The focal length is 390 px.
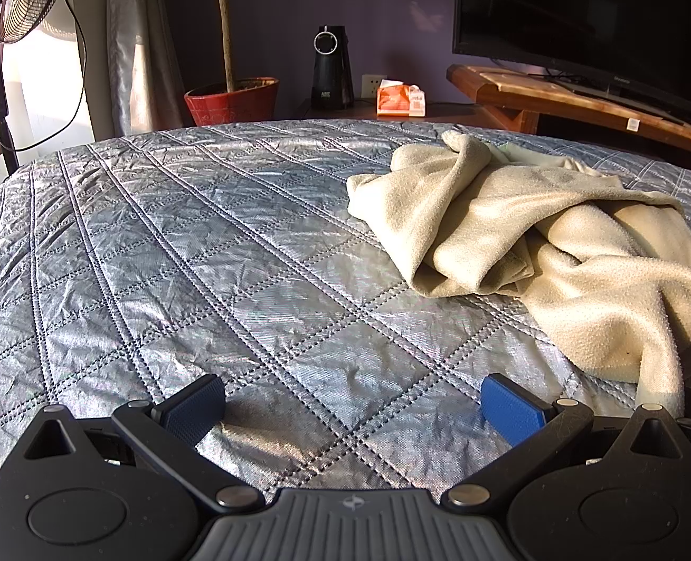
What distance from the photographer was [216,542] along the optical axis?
0.153 ft

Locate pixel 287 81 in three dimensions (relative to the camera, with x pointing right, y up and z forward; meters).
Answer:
(-0.186, 0.639, 1.139)

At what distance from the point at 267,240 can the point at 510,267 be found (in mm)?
153

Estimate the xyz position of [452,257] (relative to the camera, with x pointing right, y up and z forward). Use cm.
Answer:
(5.3, 1.2, 19.1)

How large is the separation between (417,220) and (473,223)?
3.0 centimetres

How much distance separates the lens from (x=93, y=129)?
842mm

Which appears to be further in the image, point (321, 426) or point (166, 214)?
point (166, 214)

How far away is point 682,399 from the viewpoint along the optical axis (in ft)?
0.33

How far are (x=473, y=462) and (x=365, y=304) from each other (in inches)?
3.96

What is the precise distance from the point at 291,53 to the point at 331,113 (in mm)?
330

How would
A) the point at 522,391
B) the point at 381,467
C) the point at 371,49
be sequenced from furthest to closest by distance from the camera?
the point at 371,49 > the point at 381,467 > the point at 522,391

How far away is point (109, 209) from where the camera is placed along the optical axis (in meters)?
0.29

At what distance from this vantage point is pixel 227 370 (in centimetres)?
17.2

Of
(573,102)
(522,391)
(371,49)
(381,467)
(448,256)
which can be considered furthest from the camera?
(371,49)

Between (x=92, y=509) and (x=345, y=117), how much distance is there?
101.6 centimetres

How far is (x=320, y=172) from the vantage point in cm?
33.1

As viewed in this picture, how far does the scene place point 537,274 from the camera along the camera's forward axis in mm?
184

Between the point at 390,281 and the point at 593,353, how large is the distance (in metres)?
0.12

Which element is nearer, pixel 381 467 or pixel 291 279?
pixel 381 467

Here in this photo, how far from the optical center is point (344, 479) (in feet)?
0.43

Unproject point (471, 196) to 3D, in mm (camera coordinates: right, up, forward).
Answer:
(70, 47, 209)

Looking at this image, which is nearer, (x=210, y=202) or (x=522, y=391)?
(x=522, y=391)

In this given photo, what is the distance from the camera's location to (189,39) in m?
0.96
